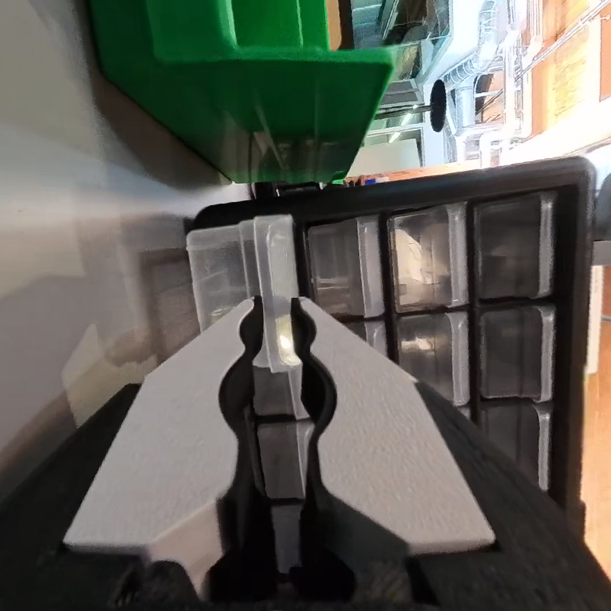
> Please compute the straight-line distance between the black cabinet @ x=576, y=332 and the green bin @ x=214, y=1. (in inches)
~8.9in.
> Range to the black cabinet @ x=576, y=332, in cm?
~23.9cm.
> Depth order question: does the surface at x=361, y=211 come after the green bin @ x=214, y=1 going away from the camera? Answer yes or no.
Yes.
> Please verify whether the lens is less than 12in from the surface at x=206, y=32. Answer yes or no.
Yes.
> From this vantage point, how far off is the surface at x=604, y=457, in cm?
~424.4cm.
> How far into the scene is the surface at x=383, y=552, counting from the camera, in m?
~0.062m.
